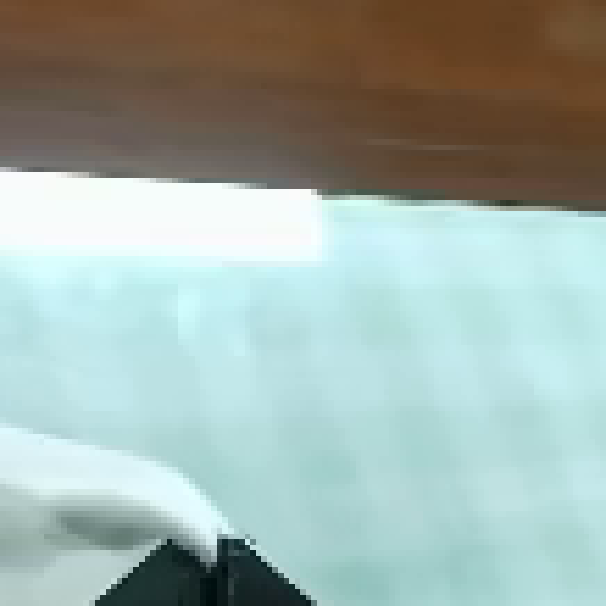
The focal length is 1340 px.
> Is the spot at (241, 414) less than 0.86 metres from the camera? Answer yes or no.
Yes.
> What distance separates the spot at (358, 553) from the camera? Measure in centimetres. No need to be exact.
67
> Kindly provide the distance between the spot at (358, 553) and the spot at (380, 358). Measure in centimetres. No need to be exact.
12
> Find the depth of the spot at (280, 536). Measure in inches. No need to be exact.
25
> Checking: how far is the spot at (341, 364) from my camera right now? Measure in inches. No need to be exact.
29
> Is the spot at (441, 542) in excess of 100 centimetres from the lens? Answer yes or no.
No.
